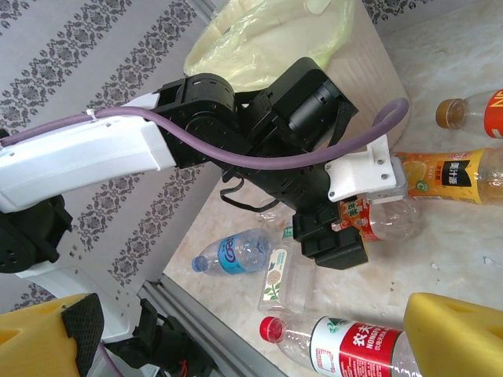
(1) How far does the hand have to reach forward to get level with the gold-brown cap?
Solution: roughly 34.4 centimeters
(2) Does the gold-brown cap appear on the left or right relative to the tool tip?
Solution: right
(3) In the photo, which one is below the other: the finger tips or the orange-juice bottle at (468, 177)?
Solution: the finger tips
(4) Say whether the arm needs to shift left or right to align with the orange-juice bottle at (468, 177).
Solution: right
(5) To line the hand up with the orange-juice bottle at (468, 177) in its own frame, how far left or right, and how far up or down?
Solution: right: 22.9 centimeters, down: 5.4 centimeters
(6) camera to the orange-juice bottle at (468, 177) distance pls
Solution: roughly 32.3 centimeters
